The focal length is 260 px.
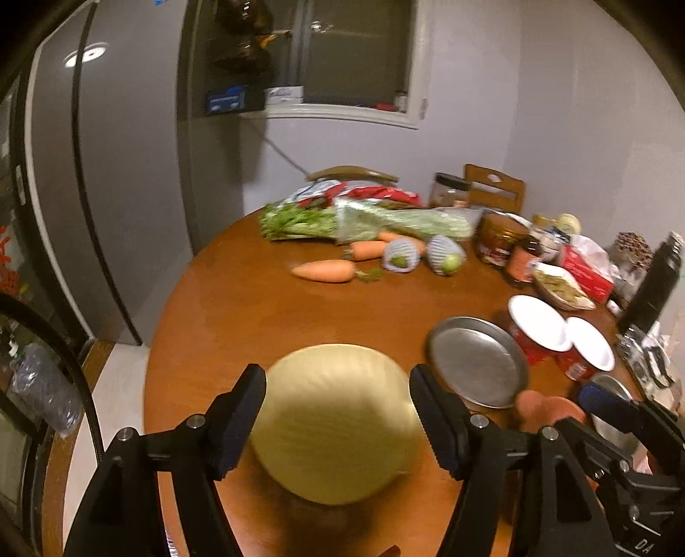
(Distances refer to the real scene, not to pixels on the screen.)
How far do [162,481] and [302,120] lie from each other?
1.420 meters

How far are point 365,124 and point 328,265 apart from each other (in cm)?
115.2

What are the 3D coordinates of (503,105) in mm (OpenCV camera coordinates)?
(960, -1140, 1000)

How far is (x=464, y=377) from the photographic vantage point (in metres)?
0.267

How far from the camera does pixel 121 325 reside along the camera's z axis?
97.2 centimetres

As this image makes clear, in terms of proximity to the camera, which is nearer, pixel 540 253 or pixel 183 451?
pixel 183 451

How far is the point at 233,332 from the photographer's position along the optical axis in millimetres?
292

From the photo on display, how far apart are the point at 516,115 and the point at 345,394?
5.799 ft

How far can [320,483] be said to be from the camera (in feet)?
0.512

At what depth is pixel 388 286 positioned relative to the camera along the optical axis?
39.2cm

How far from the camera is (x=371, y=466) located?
0.566 ft

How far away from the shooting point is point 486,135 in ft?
3.757

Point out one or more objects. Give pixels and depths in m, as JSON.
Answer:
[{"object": "wooden counter", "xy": [257, 309], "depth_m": 0.328}, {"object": "yellow shell-shaped plate", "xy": [336, 422], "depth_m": 0.208}]

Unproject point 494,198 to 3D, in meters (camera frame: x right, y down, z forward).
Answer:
(0.835, -0.543, 1.174)

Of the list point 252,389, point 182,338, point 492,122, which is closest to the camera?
point 252,389

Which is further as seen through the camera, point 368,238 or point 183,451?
point 368,238

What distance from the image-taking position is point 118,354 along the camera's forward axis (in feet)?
3.337

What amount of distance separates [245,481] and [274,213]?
1.338 feet
